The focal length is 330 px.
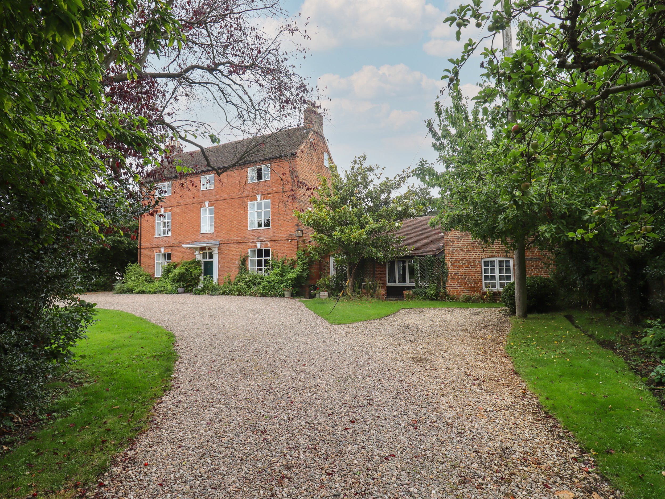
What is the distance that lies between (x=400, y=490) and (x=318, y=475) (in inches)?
31.9

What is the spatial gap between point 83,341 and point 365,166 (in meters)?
14.1

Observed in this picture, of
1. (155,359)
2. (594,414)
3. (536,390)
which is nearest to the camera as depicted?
(594,414)

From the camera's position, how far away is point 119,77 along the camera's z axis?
18.8 feet

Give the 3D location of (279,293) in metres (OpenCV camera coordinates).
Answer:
(-2.98, 2.51, 18.67)

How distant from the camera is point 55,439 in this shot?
373cm

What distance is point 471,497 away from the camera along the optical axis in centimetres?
298

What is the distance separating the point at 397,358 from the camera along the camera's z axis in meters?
7.12

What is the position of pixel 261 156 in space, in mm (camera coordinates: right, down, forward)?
(-4369, -5663, 20234)

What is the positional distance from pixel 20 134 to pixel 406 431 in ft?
16.1

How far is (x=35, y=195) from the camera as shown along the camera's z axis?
3389 mm

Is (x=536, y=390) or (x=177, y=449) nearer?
(x=177, y=449)

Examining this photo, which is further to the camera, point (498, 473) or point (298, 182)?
point (298, 182)

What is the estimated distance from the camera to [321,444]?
152 inches

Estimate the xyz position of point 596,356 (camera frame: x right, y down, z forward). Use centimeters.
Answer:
(503, 204, 630)

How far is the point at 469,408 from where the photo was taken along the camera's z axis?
15.6ft

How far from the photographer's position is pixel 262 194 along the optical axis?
67.7ft

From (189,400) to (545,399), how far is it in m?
5.37

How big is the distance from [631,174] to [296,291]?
54.6 feet

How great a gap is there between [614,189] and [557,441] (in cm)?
291

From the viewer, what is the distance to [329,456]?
3.63m

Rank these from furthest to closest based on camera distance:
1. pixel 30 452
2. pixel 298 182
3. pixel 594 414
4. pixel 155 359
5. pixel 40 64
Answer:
pixel 298 182 > pixel 155 359 > pixel 594 414 > pixel 30 452 > pixel 40 64

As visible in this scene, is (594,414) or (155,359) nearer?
(594,414)
